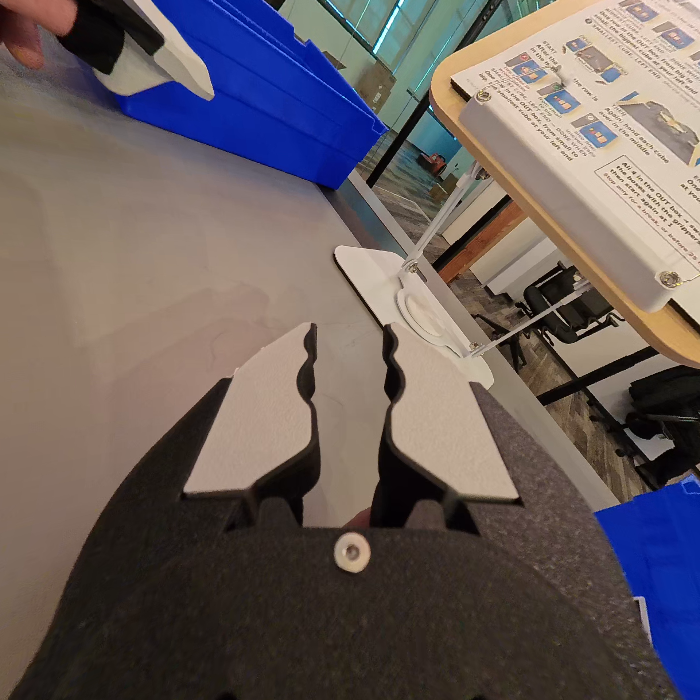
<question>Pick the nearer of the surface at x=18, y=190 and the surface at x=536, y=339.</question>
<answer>surface at x=18, y=190</answer>
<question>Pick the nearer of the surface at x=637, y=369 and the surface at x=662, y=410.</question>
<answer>surface at x=662, y=410</answer>
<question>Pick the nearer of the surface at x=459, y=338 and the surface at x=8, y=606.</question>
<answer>surface at x=8, y=606</answer>
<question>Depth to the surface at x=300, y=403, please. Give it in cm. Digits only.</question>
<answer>8.3</answer>
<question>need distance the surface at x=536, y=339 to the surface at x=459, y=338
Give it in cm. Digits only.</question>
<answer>415.7</answer>
